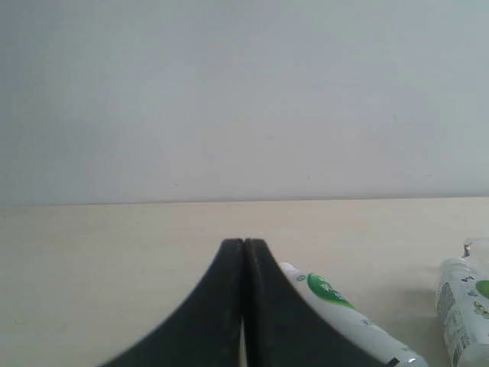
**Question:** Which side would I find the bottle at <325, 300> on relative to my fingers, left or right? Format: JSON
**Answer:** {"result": "right"}

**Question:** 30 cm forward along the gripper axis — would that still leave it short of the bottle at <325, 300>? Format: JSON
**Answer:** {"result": false}

